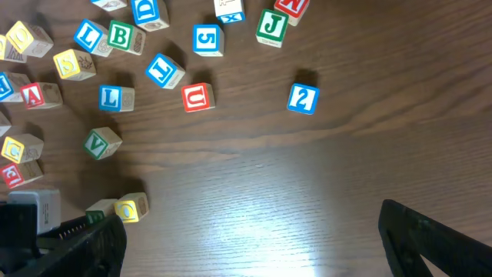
1. From the camera's view, to sweep the green block at column 120, row 34 away from the gripper, do you sweep to the left?
yes
2. If a robot told to pick up whichever of the red-framed cube at column 197, row 93 or the pale yellow-faced cube at column 74, row 62 is on the left grabbed the wrong one, which did it grab?
the red-framed cube
3. To separate the red-framed cube at column 197, row 93 from the pale yellow-faced cube at column 74, row 62 by inserting the gripper between them, on which side of the red-framed cube at column 197, row 93 does it enter in the image, right or left?
left
